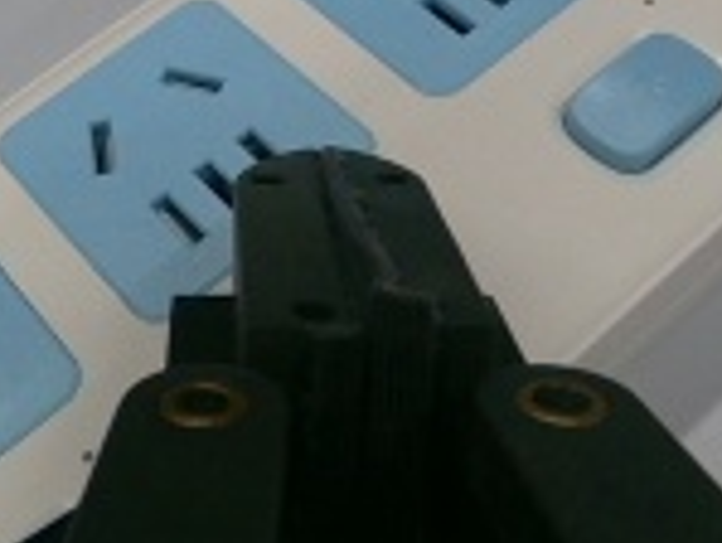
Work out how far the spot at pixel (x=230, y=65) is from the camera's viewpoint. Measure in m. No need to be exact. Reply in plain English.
The estimated depth of the spot at pixel (x=230, y=65) from the camera is 0.13 m.
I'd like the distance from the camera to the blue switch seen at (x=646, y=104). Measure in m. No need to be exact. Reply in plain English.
The blue switch seen at (x=646, y=104) sits 0.12 m from the camera.
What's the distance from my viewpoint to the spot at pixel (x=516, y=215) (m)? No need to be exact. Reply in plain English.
The camera sees the spot at pixel (x=516, y=215) at a depth of 0.12 m.
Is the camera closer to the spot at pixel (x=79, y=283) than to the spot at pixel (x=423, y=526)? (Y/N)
N
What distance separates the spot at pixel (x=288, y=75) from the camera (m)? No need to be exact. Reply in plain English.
The spot at pixel (x=288, y=75) sits 0.13 m from the camera.
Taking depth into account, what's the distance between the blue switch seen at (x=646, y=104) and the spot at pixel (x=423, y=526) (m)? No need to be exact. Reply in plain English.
The Euclidean distance from the blue switch seen at (x=646, y=104) to the spot at pixel (x=423, y=526) measures 0.06 m.
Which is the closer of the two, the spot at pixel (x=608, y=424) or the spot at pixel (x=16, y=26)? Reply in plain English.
Comparing the spot at pixel (x=608, y=424) with the spot at pixel (x=16, y=26), the nearer to the camera is the spot at pixel (x=608, y=424).
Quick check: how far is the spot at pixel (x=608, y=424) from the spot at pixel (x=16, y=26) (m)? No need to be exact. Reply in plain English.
The spot at pixel (x=16, y=26) lies at a distance from the spot at pixel (x=608, y=424) of about 0.13 m.
